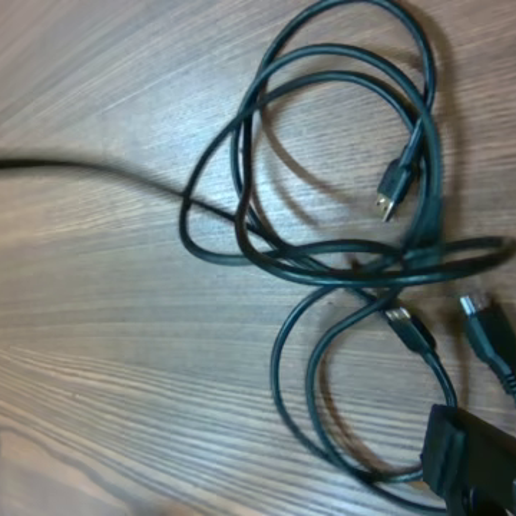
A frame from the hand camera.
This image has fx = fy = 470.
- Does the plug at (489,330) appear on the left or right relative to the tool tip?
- Right.
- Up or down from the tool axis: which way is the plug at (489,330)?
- Down.
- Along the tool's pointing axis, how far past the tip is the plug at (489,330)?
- 118 millimetres.
